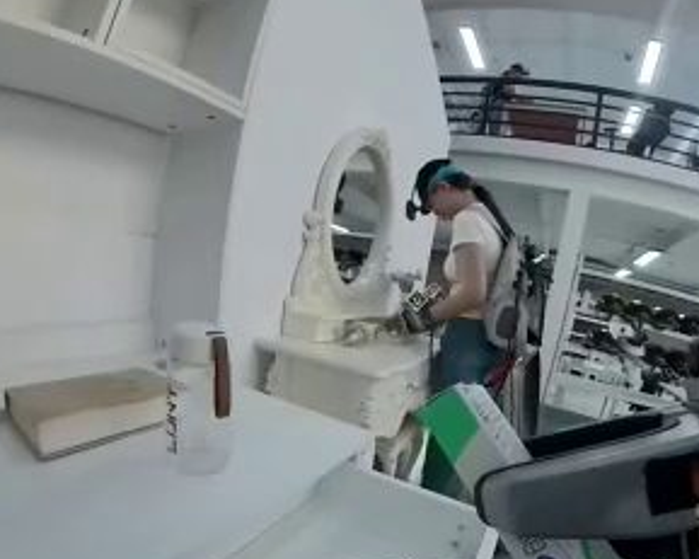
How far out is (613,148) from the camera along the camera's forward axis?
12.071 ft

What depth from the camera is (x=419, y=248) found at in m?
2.27

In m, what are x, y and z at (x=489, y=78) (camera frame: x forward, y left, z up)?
(4.224, -1.577, 2.506)

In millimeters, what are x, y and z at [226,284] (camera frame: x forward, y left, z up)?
(739, 245, -4)

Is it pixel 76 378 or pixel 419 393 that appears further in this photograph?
pixel 419 393

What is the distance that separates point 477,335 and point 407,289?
0.65 m

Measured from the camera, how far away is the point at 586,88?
375.2 centimetres

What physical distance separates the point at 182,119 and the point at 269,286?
1.952 feet

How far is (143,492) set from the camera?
315 mm

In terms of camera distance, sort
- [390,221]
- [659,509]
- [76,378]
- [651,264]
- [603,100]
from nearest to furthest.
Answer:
1. [659,509]
2. [76,378]
3. [390,221]
4. [603,100]
5. [651,264]

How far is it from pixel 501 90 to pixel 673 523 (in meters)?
5.04

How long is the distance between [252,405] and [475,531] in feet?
1.37

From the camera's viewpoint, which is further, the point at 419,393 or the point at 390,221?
the point at 390,221

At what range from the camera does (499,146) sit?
158.53 inches

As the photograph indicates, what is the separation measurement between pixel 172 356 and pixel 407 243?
1787 millimetres

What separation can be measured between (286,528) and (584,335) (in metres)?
4.23

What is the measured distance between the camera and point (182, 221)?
793mm

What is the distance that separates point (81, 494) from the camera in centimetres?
28.9

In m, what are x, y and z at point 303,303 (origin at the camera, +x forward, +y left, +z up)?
(1.298, 0.161, -0.081)

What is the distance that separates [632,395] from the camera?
327.7cm

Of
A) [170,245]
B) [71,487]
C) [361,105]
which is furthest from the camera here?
[361,105]

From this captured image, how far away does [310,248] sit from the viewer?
1.34 metres

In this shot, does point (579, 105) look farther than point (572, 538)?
Yes
